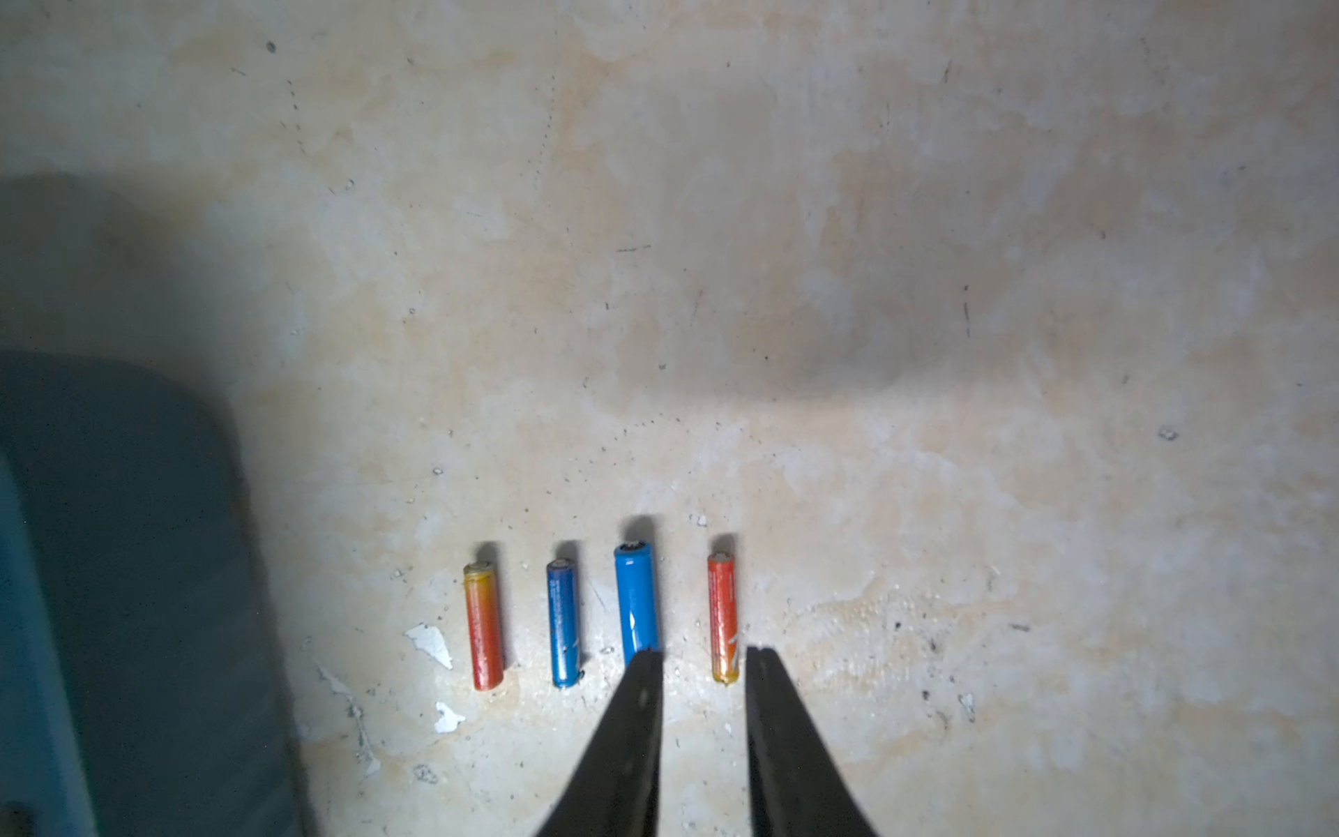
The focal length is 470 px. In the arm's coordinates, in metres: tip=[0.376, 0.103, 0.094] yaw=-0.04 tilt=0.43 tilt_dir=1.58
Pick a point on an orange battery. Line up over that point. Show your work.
Orange battery: pixel (724, 616)
Spot straight below the gripper: (688, 546)
Error right in the picture: about 0.014 m
Error up in the picture: about -0.021 m
Picture right, in the arm's axes = (cos(yaw), sin(yaw)) = (cos(-0.04), sin(-0.04)) = (0.999, -0.040)
Picture up, in the arm's axes = (-sin(yaw), cos(yaw)) = (0.040, 0.999)
Move = error right * picture right + error up * picture up = 0.014 * (0.999, -0.040) + (-0.021) * (0.040, 0.999) = (0.013, -0.022) m
Target = tip + move = (0.376, 0.103) + (0.013, -0.022) = (0.389, 0.081) m
Distance to move = sqrt(0.013^2 + (-0.022)^2) = 0.026 m
Lined up before the move (within 0.02 m)? 0.026 >= 0.02, so no
